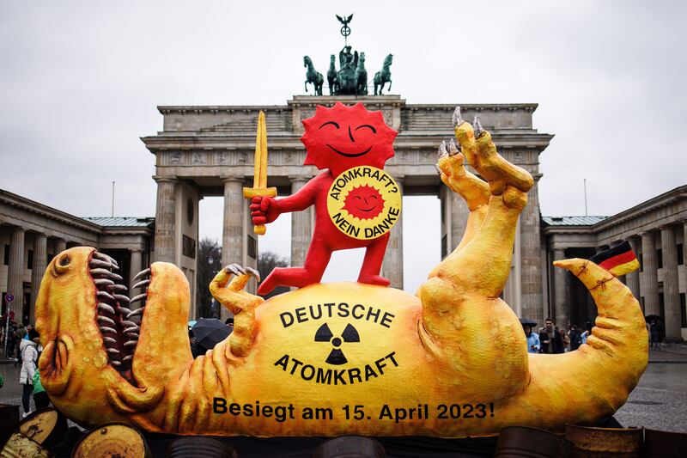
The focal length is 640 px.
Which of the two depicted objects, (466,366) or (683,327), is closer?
(466,366)

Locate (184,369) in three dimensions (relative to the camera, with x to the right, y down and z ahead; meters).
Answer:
(-1.07, 0.94, 4.29)

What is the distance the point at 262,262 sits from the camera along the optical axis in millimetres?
73750

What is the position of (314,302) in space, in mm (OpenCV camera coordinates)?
(-196, 504, 4371)

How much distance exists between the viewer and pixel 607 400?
418 centimetres

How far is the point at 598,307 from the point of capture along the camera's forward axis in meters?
4.39

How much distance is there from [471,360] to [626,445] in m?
1.08

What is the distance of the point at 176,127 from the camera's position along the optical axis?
40.2 metres

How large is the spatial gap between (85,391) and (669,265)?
3370 cm

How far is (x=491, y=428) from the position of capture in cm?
411

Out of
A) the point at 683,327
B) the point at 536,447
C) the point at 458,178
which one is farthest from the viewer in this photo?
the point at 683,327

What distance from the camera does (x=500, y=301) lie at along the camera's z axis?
4.16 m

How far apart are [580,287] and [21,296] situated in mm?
35325

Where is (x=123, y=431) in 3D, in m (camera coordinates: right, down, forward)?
(-1.33, 1.22, 3.86)

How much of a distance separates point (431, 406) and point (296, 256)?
32922 millimetres

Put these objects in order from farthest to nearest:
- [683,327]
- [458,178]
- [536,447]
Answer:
[683,327] > [458,178] > [536,447]

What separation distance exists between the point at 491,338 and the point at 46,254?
4000 cm

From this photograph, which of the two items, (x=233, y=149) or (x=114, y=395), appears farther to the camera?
(x=233, y=149)

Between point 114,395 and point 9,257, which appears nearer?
point 114,395

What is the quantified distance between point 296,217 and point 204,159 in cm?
694

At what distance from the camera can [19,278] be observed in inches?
1342

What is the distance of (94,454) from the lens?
3818 millimetres

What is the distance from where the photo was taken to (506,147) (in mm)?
38250
